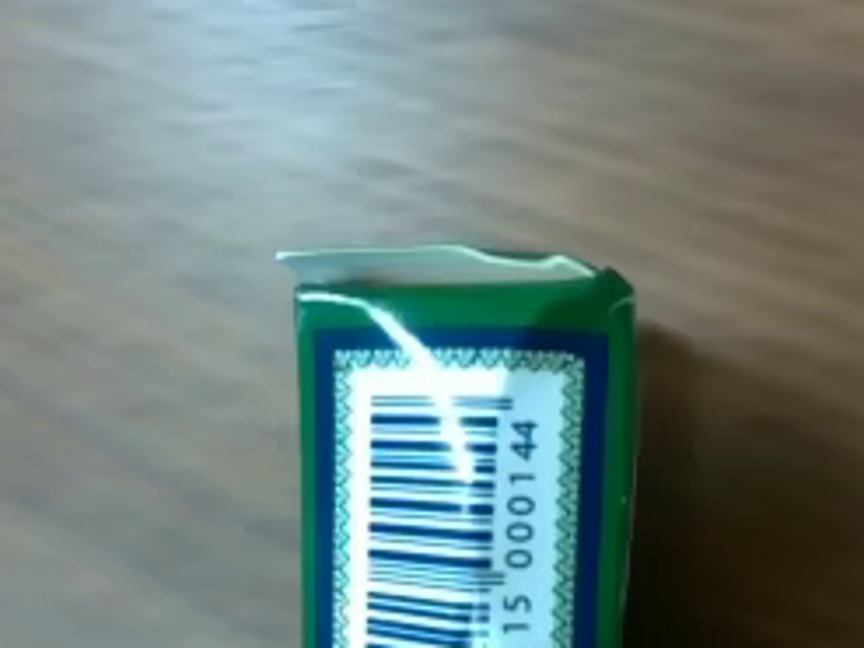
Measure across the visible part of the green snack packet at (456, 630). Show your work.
True size ≈ 2.2 cm
Opposite edges: (307, 637), (622, 624)
Size in pixels = sqrt((622 - 307)^2 + (637 - 624)^2) = 315 px
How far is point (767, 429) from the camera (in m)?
0.10
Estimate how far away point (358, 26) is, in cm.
12.0
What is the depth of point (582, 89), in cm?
11.0
